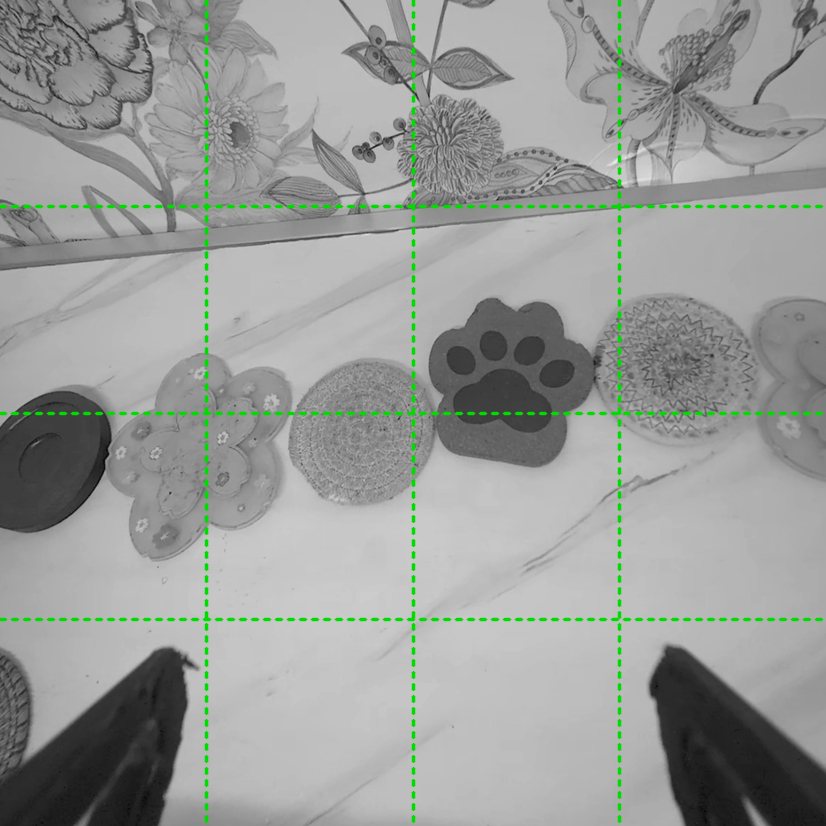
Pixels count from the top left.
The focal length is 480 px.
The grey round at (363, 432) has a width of 11 cm.
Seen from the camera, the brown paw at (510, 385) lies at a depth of 34 cm.
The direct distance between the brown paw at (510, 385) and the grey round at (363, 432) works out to 11 cm.
